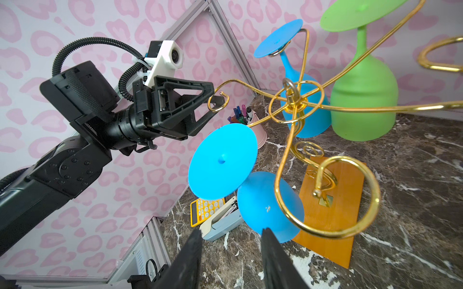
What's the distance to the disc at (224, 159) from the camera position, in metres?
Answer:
0.154m
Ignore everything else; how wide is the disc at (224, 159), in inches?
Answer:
2.9in
